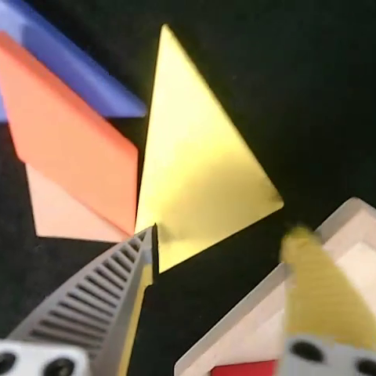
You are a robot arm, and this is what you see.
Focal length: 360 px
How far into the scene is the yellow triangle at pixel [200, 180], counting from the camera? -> 12.2 cm
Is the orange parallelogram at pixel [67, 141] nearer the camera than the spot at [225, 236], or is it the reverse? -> the orange parallelogram at pixel [67, 141]
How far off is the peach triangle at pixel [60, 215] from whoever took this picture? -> 12.9 cm
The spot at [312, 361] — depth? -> 7.4 cm
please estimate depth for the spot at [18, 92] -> 9.9 cm
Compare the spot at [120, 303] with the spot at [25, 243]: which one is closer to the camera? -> the spot at [120, 303]
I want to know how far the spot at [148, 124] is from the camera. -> 11.5 cm
